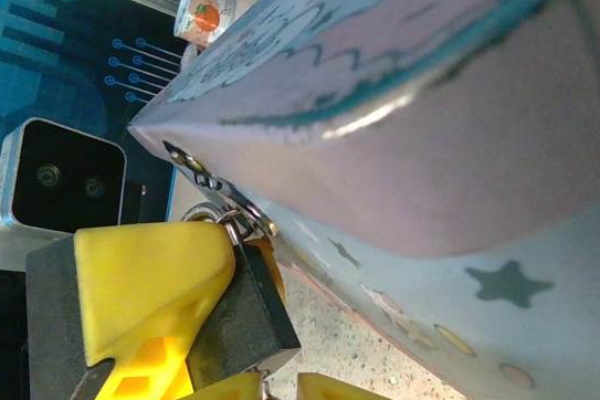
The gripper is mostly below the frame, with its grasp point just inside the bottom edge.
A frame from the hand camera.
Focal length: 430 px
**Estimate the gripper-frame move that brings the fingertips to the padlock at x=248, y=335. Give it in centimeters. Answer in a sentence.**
0.7 centimeters left, 0.9 centimeters up and 0.9 centimeters forward to get there.

